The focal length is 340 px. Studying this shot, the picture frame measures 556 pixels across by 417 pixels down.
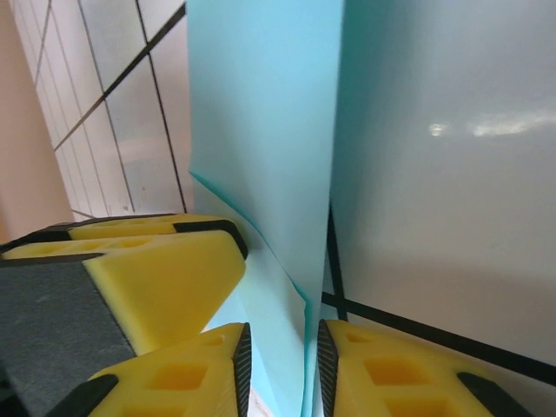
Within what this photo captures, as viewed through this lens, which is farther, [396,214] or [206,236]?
[206,236]

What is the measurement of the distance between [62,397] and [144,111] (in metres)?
0.141

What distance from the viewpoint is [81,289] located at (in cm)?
7.9

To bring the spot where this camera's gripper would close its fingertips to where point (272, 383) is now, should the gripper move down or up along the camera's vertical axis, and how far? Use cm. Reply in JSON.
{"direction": "down", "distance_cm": 3.7}

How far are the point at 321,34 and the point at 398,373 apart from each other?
0.250 feet

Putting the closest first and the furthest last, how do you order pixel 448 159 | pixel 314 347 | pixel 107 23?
pixel 448 159, pixel 314 347, pixel 107 23

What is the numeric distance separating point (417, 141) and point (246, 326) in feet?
0.208

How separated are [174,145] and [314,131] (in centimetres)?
9.6

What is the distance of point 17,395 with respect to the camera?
89 mm

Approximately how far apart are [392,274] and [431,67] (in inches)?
1.77

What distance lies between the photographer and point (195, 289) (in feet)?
0.305

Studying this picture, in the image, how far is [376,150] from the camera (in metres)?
0.075

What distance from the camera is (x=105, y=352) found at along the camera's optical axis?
0.267ft

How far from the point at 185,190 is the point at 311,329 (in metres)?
0.092

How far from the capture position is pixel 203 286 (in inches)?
3.74

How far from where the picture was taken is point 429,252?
7.1 centimetres

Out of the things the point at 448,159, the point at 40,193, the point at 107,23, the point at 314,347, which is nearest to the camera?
the point at 448,159

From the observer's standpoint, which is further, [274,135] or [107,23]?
[107,23]

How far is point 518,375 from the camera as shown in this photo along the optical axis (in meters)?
0.063

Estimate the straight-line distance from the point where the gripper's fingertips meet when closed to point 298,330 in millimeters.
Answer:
24

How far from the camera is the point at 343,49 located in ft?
0.245

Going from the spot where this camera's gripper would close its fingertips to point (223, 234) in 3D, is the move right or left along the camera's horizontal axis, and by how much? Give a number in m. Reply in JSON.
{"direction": "left", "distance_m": 0.018}

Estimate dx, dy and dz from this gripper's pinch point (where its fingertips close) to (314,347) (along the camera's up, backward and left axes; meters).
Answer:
(-0.009, -0.017, -0.010)

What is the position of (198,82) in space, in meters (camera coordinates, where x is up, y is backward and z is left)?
(0.049, -0.128, 0.030)

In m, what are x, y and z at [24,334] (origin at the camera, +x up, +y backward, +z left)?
(-0.029, -0.081, 0.060)

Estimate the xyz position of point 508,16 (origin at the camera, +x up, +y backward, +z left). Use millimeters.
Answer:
(29, -51, -34)

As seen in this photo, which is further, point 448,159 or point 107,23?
point 107,23
